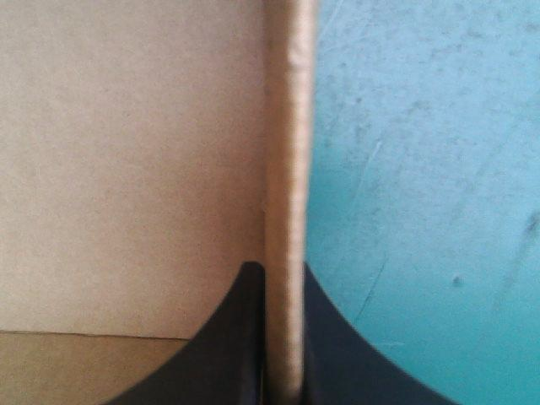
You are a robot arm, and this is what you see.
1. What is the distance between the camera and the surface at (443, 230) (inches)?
7 in.
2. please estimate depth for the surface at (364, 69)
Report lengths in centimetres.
16 cm.
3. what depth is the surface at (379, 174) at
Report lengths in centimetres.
16 cm.
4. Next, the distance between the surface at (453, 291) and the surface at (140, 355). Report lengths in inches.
5 in.
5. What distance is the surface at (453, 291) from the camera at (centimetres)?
18 cm.
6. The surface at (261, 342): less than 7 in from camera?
Yes.
